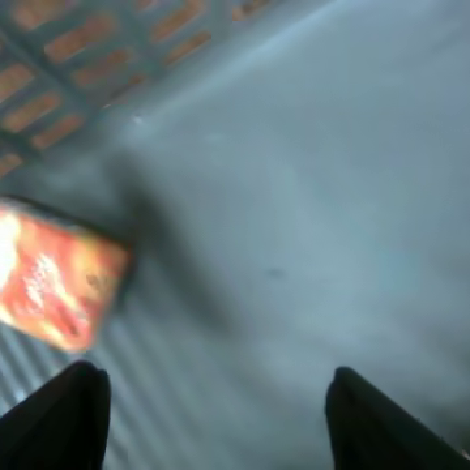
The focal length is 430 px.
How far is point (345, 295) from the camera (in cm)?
21.6
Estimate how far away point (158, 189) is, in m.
0.22
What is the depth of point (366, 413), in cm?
7.3
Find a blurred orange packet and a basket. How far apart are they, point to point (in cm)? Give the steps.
Blurred orange packet: at (35, 289), depth ≈ 19.4 cm
Basket: at (381, 197), depth ≈ 21.5 cm
Gap across the image ≈ 17.3 cm
Depth gap = 21.5 - 19.4 = 2.1 cm
Distance = sqrt(gap across the image^2 + depth gap^2) = sqrt(17.3^2 + 2.1^2) = 17.4 cm
